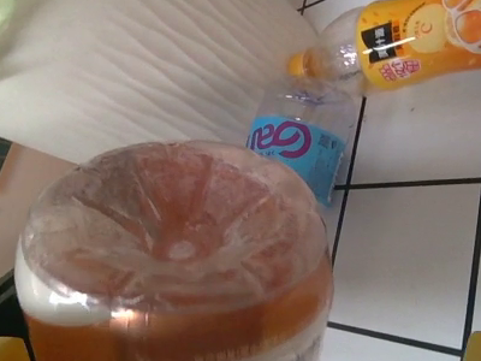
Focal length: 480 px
In mm, what is the displacement from the camera's optical center to the blue-capped bottle? Use the axes x forward, y left, z up. [324, -46, 41]
